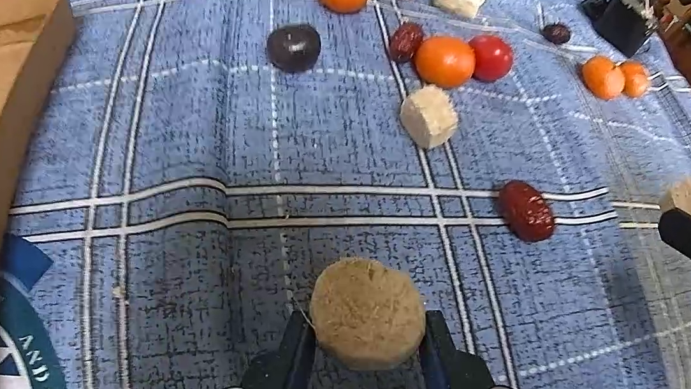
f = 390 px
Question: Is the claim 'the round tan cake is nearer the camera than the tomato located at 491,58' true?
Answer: Yes

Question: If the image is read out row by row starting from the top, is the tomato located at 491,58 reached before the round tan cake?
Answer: Yes

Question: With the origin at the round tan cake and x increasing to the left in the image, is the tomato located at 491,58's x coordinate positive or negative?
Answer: Negative

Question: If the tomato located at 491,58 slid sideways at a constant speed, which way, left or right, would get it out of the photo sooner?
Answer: Right

